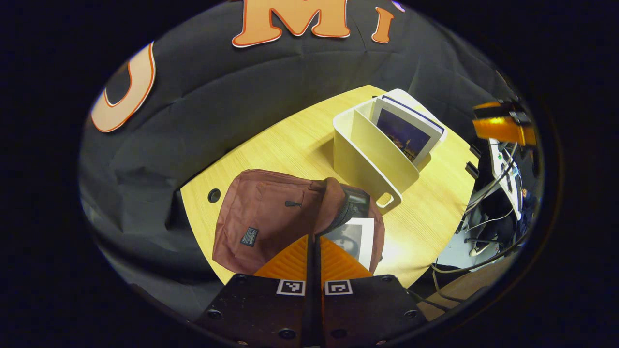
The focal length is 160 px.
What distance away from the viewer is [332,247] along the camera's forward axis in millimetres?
116

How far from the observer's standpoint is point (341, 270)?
0.082 m

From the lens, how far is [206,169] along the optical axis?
1.556ft

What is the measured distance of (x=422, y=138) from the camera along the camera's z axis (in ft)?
0.797

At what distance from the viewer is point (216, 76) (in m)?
0.225

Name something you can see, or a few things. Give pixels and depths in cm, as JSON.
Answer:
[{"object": "maroon schoolbag", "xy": [271, 212], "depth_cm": 32.4}]

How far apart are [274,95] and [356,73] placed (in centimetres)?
42.8

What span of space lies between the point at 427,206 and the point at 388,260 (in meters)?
0.222

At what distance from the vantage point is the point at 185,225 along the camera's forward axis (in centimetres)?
39.5

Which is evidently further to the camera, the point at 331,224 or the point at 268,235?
the point at 268,235

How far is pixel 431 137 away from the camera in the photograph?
0.723 ft

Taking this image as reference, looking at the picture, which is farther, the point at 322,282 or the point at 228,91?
the point at 228,91

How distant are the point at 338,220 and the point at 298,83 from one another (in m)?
0.473

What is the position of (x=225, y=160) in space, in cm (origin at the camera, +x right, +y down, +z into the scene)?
(-29.6, -6.5, 49.1)

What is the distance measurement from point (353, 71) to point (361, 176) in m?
0.549

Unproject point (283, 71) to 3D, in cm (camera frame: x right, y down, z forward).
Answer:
(-7.0, -33.4, 33.2)

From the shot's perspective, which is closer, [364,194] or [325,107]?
[364,194]

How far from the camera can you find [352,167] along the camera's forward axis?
0.356 meters
